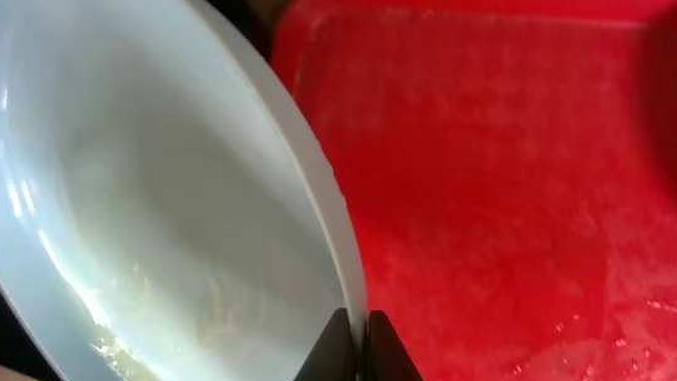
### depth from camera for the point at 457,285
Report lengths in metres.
0.233 m

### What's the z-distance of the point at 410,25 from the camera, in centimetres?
24.0 cm

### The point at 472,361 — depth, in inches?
9.1 in

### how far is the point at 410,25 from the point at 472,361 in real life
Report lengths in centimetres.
20.2 cm

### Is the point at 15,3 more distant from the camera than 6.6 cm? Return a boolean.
true

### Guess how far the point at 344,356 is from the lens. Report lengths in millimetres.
71 mm

